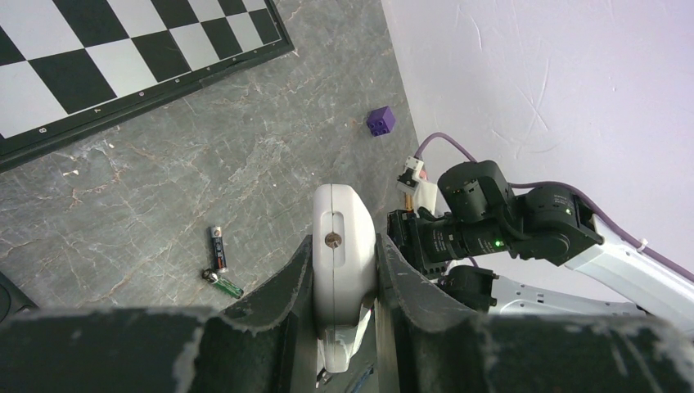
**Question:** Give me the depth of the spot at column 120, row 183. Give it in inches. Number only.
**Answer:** 10.3

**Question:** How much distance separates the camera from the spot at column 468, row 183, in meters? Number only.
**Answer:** 0.398

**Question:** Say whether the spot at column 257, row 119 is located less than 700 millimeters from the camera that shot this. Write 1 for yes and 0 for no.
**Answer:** 1

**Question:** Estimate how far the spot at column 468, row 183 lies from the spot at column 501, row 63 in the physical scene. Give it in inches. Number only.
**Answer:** 16.5

